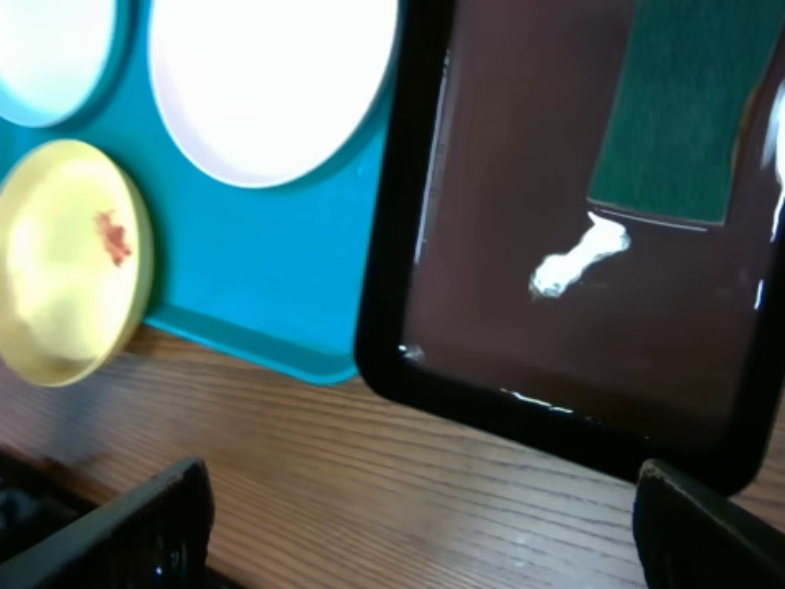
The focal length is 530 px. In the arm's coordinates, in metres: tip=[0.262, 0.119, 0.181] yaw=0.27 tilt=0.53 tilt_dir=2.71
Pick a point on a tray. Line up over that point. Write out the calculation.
Tray: at (259, 247)
Going straight down, the gripper lands at: (576, 332)
Gap right in the image ≈ -0.204 m
Gap up in the image ≈ 0.040 m
Image right, in the arm's axes = (cos(yaw), sin(yaw)) = (cos(0.27), sin(0.27)) = (0.964, 0.267)
Image up, in the arm's axes = (-sin(yaw), cos(yaw)) = (-0.267, 0.964)
Move = gap right × image right + gap up × image up = -0.204 × (0.964, 0.267) + 0.040 × (-0.267, 0.964) = (-0.207, -0.016) m
New position = tip + move = (0.262, 0.119) + (-0.207, -0.016) = (0.055, 0.103) m
Distance to move = √((-0.207)² + (-0.016)²) = 0.208 m
Lined up to begin with (within 0.02 m)? 0.208 ≥ 0.02, so no
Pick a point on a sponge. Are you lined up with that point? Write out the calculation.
Sponge: at (704, 41)
Going straight down, the gripper lands at: (576, 332)
Gap right in the image ≈ 0.050 m
Gap up in the image ≈ 0.124 m
Image right, in the arm's axes = (cos(yaw), sin(yaw)) = (cos(0.27), sin(0.27)) = (0.964, 0.267)
Image up, in the arm's axes = (-sin(yaw), cos(yaw)) = (-0.267, 0.964)
Move = gap right × image right + gap up × image up = 0.050 × (0.964, 0.267) + 0.124 × (-0.267, 0.964) = (0.015, 0.133) m
New position = tip + move = (0.262, 0.119) + (0.015, 0.133) = (0.277, 0.252) m
Distance to move = √(0.015² + 0.133²) = 0.134 m
Lined up (within 0.02 m)? 0.134 ≥ 0.02, so no
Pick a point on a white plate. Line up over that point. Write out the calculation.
White plate: at (267, 66)
Going straight down, the gripper lands at: (576, 332)
Gap right in the image ≈ -0.192 m
Gap up in the image ≈ 0.154 m
Image right, in the arm's axes = (cos(yaw), sin(yaw)) = (cos(0.27), sin(0.27)) = (0.964, 0.267)
Image up, in the arm's axes = (-sin(yaw), cos(yaw)) = (-0.267, 0.964)
Move = gap right × image right + gap up × image up = -0.192 × (0.964, 0.267) + 0.154 × (-0.267, 0.964) = (-0.226, 0.097) m
New position = tip + move = (0.262, 0.119) + (-0.226, 0.097) = (0.036, 0.216) m
Distance to move = √((-0.226)² + 0.097²) = 0.246 m
Lined up to begin with (within 0.02 m)? 0.246 ≥ 0.02, so no
